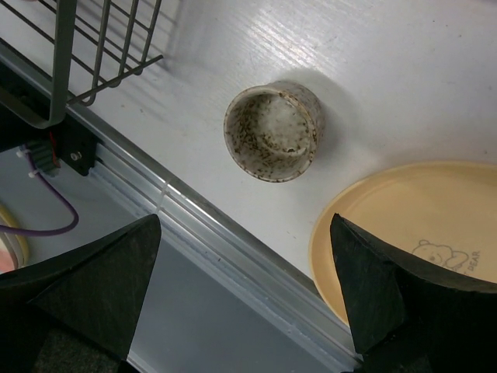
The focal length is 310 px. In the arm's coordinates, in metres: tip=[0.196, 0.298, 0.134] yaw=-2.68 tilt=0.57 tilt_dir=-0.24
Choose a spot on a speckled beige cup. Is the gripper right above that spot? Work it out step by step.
Speckled beige cup: pixel (275, 120)
Spot straight below the gripper: (303, 155)
Error right in the picture ≈ -0.034 m
Error up in the picture ≈ 0.013 m
Picture right, in the arm's axes = (cos(yaw), sin(yaw)) = (cos(-2.68), sin(-2.68)) = (-0.895, -0.445)
Picture up, in the arm's axes = (-sin(yaw), cos(yaw)) = (0.445, -0.895)
Move = error right × picture right + error up × picture up = -0.034 × (-0.895, -0.445) + 0.013 × (0.445, -0.895) = (0.036, 0.003) m
New position = tip + move = (0.196, 0.298) + (0.036, 0.003) = (0.232, 0.301) m
Distance to move = √(0.036² + 0.003²) = 0.036 m
Lined up (within 0.02 m)? 0.036 ≥ 0.02, so no
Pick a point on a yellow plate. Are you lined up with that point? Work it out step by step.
Yellow plate: pixel (433, 209)
Spot straight below the gripper: (303, 155)
Error right in the picture ≈ 0.094 m
Error up in the picture ≈ -0.039 m
Picture right, in the arm's axes = (cos(yaw), sin(yaw)) = (cos(-2.68), sin(-2.68)) = (-0.895, -0.445)
Picture up, in the arm's axes = (-sin(yaw), cos(yaw)) = (0.445, -0.895)
Move = error right × picture right + error up × picture up = 0.094 × (-0.895, -0.445) + (-0.039) × (0.445, -0.895) = (-0.101, -0.007) m
New position = tip + move = (0.196, 0.298) + (-0.101, -0.007) = (0.095, 0.291) m
Distance to move = √((-0.101)² + (-0.007)²) = 0.101 m
Lined up (within 0.02 m)? 0.101 ≥ 0.02, so no
